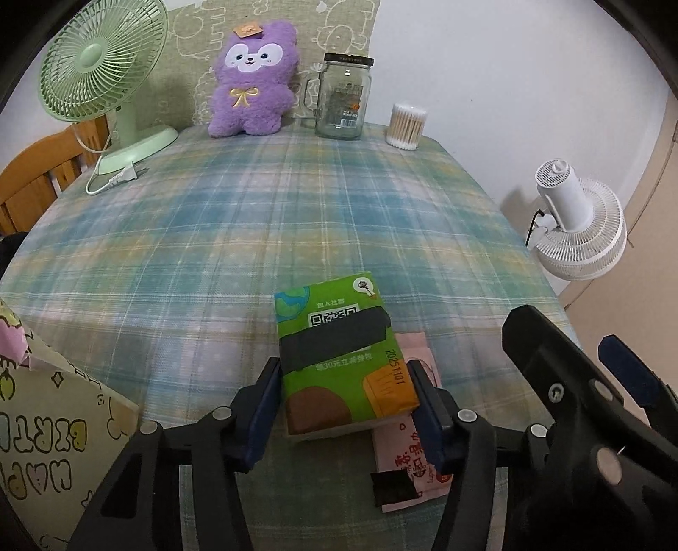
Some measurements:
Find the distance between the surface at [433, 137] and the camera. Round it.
~0.45 m.
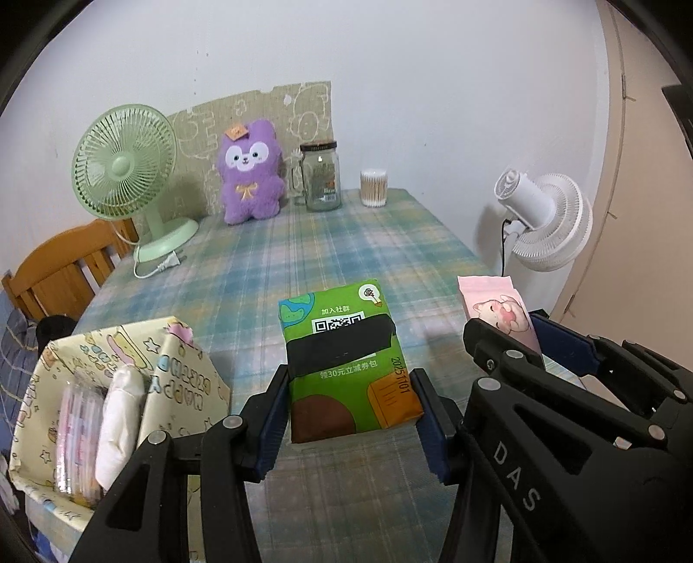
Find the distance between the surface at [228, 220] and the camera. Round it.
~0.49 m.
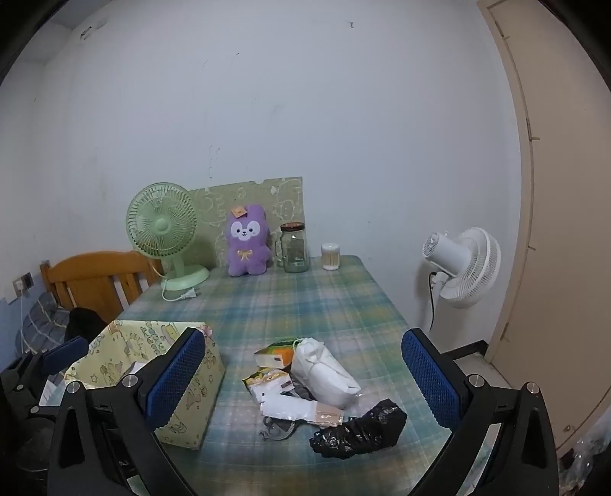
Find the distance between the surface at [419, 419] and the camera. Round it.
~0.22 m.
